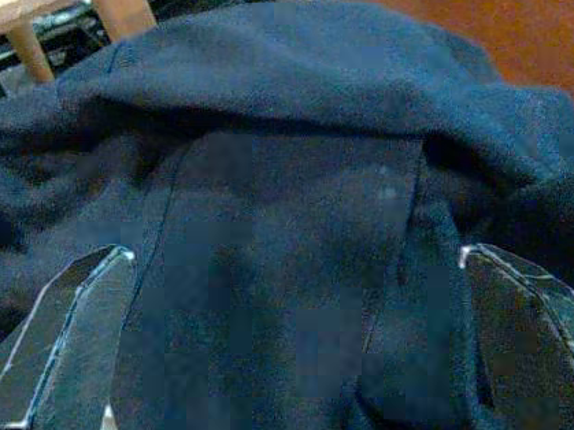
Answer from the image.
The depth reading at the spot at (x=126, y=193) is 20.5cm.
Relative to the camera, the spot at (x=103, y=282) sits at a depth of 9.3cm.
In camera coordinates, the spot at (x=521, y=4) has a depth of 36.9cm.
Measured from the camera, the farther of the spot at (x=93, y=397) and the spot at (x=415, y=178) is the spot at (x=415, y=178).
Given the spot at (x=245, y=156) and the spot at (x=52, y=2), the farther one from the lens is the spot at (x=52, y=2).
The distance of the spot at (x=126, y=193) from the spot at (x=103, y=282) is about 11.7cm.
